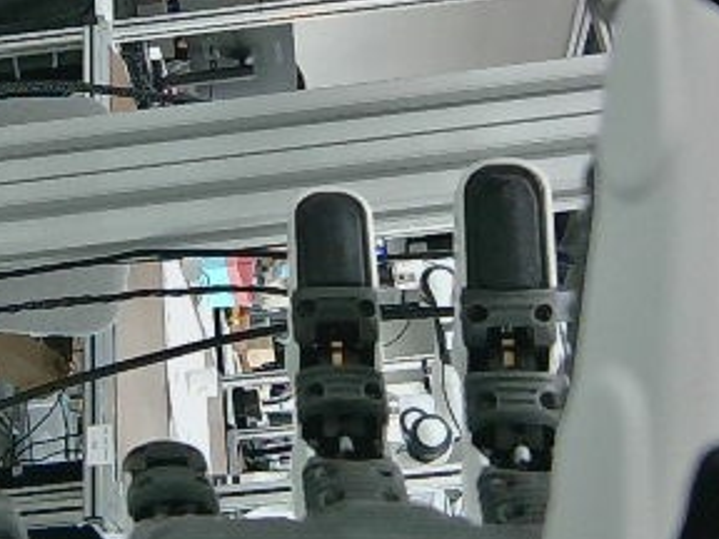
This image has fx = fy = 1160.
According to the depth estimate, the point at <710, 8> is 9 centimeters from the camera.
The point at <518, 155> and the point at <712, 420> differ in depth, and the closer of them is the point at <712, 420>.
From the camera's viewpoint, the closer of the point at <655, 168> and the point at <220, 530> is the point at <655, 168>.
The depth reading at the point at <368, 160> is 49 centimeters.
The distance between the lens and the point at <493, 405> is 23 centimeters.
